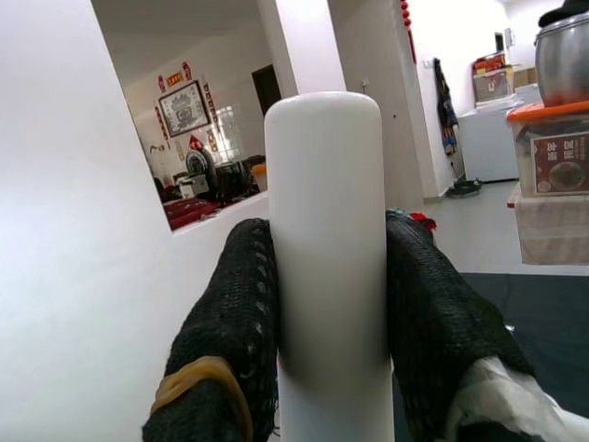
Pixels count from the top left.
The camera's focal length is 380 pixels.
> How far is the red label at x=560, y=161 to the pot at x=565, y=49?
316 millimetres
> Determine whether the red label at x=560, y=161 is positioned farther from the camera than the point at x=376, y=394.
yes
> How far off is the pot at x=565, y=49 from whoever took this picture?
1067 millimetres
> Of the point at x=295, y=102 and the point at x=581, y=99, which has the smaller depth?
the point at x=295, y=102
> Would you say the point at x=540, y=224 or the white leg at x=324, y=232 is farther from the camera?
the point at x=540, y=224
